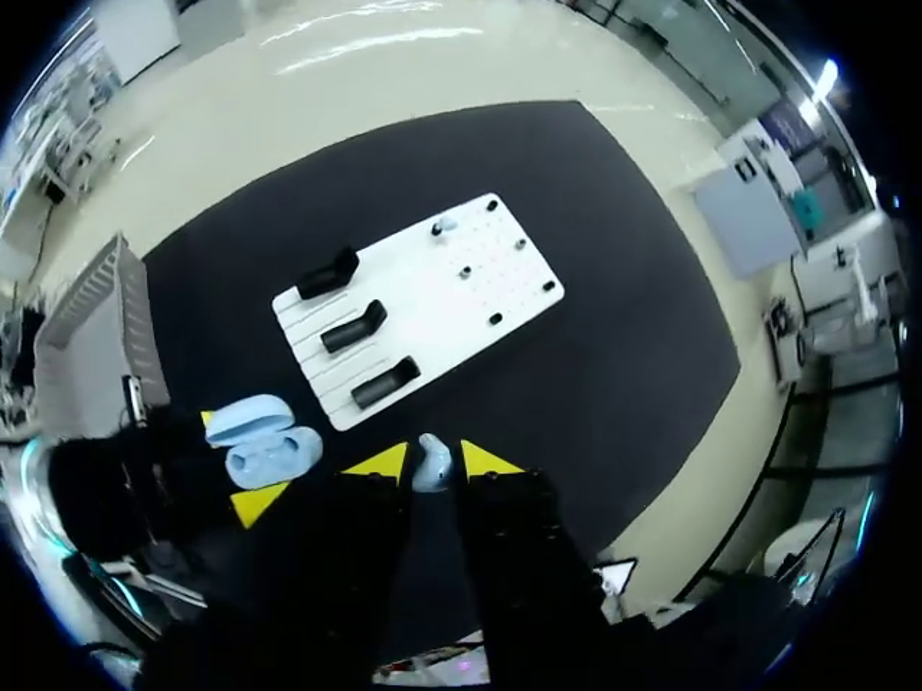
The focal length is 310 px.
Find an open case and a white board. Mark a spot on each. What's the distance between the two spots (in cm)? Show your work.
Open case: pixel (267, 445), depth ≈ 11.8 cm
White board: pixel (476, 297), depth ≈ 32.5 cm
Difference across the image ≈ 14.9 cm
Depth difference = 32.5 − 11.8 = 20.7 cm
Distance = √(difference across the image² + depth difference²) = √(14.9² + 20.7²) = 25.5 cm
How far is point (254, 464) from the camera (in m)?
0.12
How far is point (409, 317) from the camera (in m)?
0.31
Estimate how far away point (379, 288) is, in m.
0.31
